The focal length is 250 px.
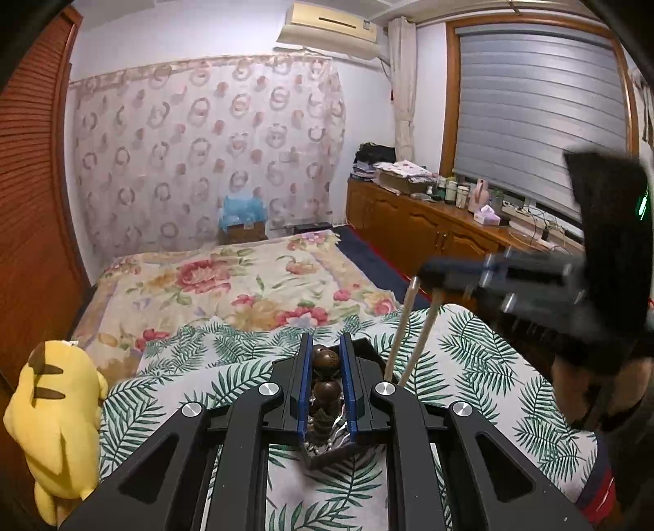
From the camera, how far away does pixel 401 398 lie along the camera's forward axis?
73mm

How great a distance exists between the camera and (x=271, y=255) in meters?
1.265

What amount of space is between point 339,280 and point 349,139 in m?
1.586

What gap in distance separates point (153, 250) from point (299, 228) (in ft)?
4.241

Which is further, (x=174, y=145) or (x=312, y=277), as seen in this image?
(x=174, y=145)

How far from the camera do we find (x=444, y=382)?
324 millimetres

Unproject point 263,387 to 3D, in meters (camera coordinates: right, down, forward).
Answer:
(-0.022, 0.038, 0.079)

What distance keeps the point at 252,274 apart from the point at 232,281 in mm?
99

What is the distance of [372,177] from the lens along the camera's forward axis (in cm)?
201.3

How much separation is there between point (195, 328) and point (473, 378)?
2.437 feet

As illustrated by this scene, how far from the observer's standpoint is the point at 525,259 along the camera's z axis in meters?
0.138

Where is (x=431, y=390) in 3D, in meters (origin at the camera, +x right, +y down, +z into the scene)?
(0.150, 0.161, 0.312)

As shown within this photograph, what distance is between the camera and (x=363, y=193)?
2089 millimetres

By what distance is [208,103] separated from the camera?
4.582 feet

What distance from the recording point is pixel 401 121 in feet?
5.929

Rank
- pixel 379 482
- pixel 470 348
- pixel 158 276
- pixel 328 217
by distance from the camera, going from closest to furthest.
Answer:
1. pixel 379 482
2. pixel 470 348
3. pixel 158 276
4. pixel 328 217

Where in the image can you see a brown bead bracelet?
[325,374]

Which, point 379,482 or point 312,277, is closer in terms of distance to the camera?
point 379,482
